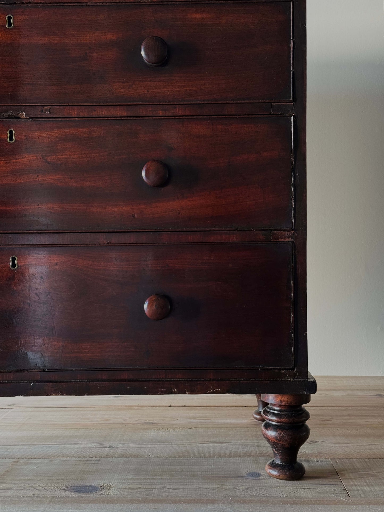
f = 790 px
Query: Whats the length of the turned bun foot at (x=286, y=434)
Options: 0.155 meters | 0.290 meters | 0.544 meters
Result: 0.155 meters
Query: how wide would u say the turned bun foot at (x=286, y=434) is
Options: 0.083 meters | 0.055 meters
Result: 0.083 meters
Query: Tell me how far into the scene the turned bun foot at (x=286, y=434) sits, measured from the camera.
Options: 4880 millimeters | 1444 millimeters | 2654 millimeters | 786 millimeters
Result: 1444 millimeters
